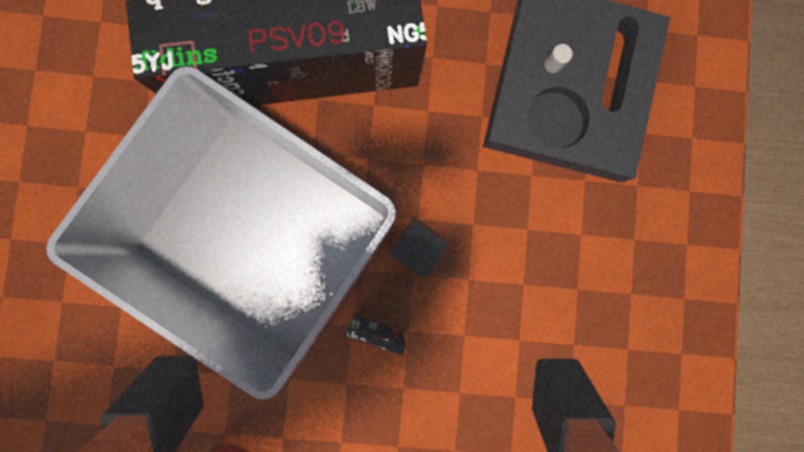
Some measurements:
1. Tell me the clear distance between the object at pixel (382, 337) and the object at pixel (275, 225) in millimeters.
~13 millimetres.
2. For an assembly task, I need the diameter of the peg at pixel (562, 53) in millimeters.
~13 millimetres.
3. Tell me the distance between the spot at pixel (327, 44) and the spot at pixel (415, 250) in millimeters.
~143 millimetres.
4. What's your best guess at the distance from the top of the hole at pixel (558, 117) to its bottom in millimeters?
~12 millimetres.
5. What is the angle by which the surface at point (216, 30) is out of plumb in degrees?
~90 degrees.
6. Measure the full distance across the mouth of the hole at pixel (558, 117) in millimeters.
~46 millimetres.
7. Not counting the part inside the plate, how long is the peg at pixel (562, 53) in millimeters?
~18 millimetres.
